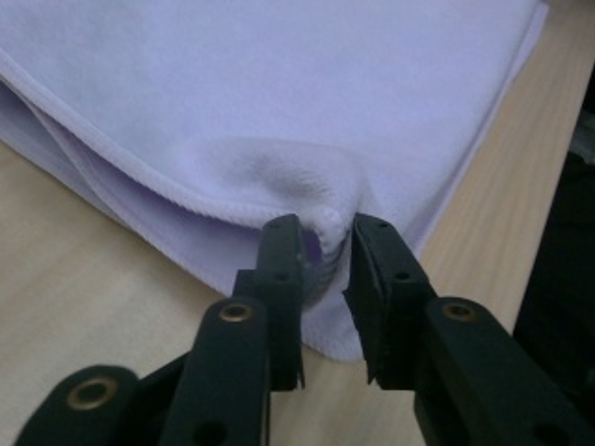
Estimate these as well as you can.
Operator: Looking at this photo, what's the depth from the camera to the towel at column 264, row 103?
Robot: The camera is 19.2 cm from the towel at column 264, row 103.
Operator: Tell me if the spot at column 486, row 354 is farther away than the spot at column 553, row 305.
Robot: Nope
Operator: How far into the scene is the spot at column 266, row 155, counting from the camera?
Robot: Approximately 13.9 cm.
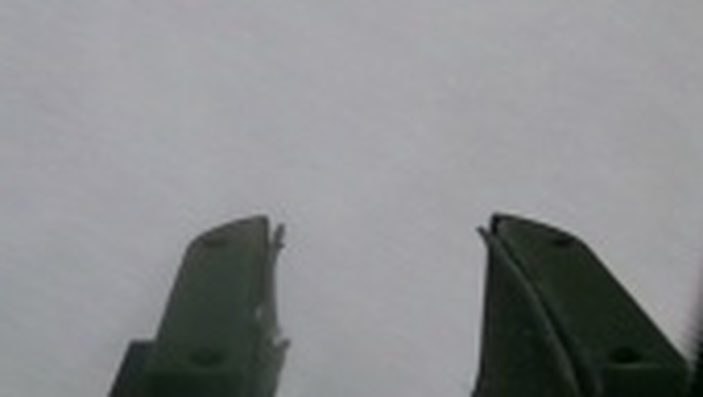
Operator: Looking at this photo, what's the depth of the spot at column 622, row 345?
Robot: The camera is 7.8 cm from the spot at column 622, row 345.
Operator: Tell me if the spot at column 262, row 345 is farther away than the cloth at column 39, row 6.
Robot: Nope
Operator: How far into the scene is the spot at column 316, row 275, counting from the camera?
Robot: Approximately 20.7 cm.
